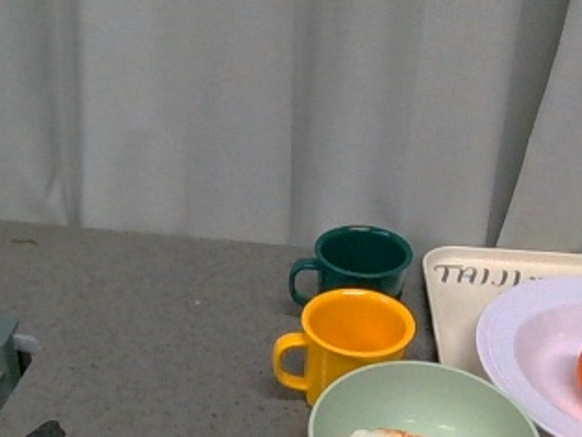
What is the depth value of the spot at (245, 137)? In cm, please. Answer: The camera is 67.6 cm from the spot at (245, 137).
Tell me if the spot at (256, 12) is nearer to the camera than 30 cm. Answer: no
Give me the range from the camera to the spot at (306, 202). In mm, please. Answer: Depth: 710 mm.
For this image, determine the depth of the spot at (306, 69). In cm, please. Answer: About 65.5 cm from the camera.
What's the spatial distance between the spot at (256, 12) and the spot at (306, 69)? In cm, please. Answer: About 6.5 cm, straight-line.
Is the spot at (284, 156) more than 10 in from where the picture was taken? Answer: yes
